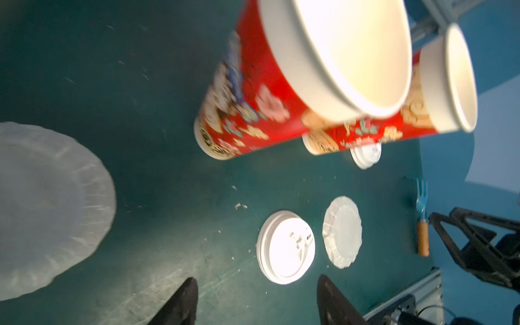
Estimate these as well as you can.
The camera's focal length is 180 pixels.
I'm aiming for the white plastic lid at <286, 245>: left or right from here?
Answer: Right
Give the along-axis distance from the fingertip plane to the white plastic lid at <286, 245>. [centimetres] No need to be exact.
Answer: 11 centimeters
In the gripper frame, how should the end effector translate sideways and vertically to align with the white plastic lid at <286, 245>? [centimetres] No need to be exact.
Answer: 4 centimeters to the right; 9 centimeters down
